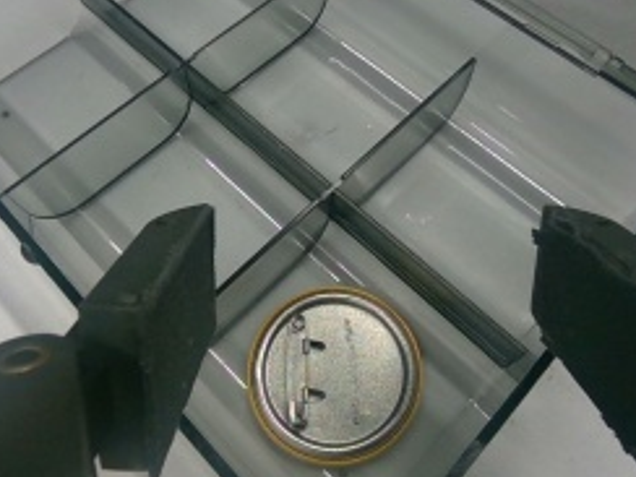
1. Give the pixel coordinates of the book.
Not found.
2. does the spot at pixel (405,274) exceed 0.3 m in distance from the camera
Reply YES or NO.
NO.
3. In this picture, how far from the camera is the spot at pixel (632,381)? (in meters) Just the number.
0.069
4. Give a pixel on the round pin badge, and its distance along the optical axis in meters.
(334,374), 0.143 m
